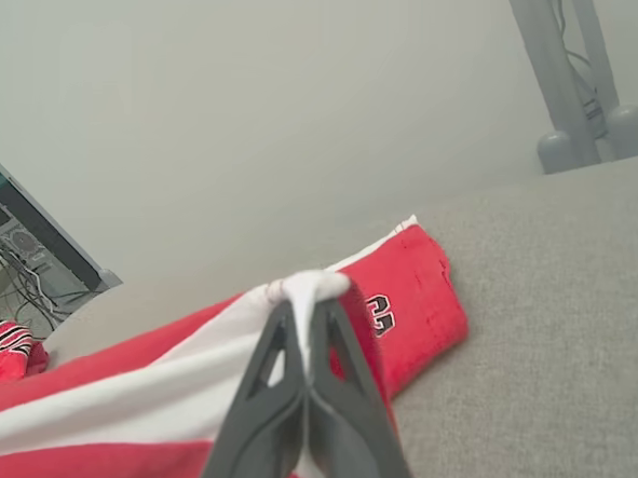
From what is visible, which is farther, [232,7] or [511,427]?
[232,7]

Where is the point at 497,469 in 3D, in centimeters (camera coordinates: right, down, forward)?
(7.1, 9.2, 21.7)

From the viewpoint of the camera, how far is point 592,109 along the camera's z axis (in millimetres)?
616

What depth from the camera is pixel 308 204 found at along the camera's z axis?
0.846m

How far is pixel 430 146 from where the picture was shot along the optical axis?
2.312 feet

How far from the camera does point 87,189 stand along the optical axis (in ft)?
3.310

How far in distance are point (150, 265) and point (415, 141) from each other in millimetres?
640

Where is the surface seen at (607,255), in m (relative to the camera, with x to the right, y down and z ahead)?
(0.150, 0.008, 0.283)

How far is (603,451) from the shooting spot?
0.204 metres

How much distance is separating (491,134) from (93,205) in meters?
0.757

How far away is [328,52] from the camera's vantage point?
66.7cm

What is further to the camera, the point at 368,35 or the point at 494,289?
the point at 368,35

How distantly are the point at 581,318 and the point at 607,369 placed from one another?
0.032 metres

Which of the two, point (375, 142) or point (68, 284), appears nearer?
point (375, 142)

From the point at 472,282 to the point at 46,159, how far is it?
0.923 meters

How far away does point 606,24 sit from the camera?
551 mm

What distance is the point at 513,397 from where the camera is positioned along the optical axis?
0.240 metres
